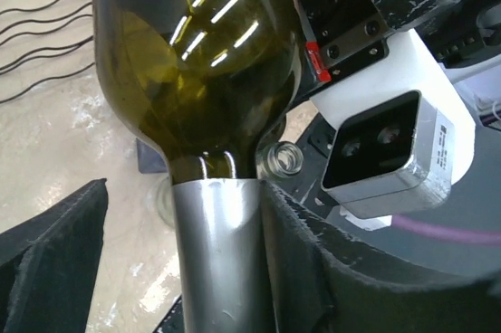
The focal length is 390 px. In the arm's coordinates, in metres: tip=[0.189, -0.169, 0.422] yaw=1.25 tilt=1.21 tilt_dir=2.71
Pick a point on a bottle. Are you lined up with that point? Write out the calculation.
Bottle: pixel (198, 26)
Spot straight below the gripper: (182, 186)
Offset right in the image ≈ -0.009 m, ignoring height (the point only appears right of the landing spot because of the viewpoint)
Offset up in the image ≈ 0.038 m
Image right, in the arm's axes = (cos(yaw), sin(yaw)) = (cos(1.25), sin(1.25)) = (0.315, 0.949)
Image up, in the arm's axes = (-sin(yaw), cos(yaw)) = (-0.949, 0.315)
Move = offset right × image right + offset up × image up = -0.009 × (0.315, 0.949) + 0.038 × (-0.949, 0.315) = (-0.039, 0.003) m
Goal = tip + move = (0.189, -0.169) + (-0.039, 0.003) = (0.150, -0.166) m
Distance to move = √((-0.039)² + 0.003²) = 0.039 m
Lined up (within 0.02 m)? 0.039 ≥ 0.02, so no
